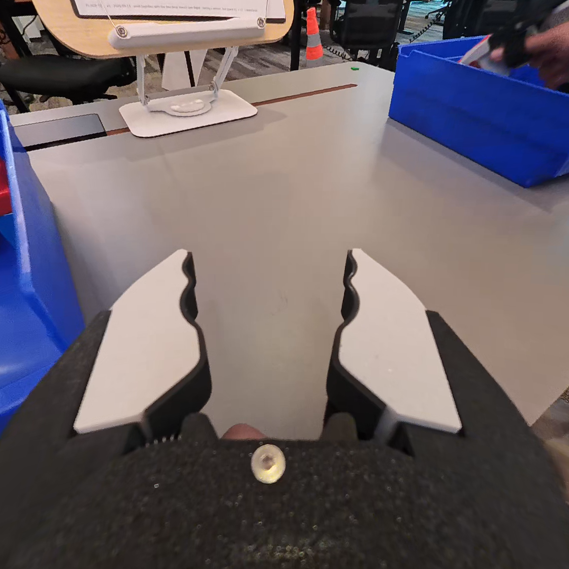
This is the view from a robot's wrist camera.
distance camera the point at x=382, y=19
A rough figure will do.
Answer: The camera depth at the point at x=382, y=19 is 225 centimetres.
Which one is closer up, the point at x=456, y=354 or the point at x=283, y=51?
Answer: Weighing the point at x=456, y=354 against the point at x=283, y=51 for camera distance, the nearer is the point at x=456, y=354.
nearer the camera? the point at x=264, y=59 or the point at x=29, y=348
Answer: Of the two, the point at x=264, y=59 and the point at x=29, y=348, the one nearest the camera is the point at x=29, y=348.
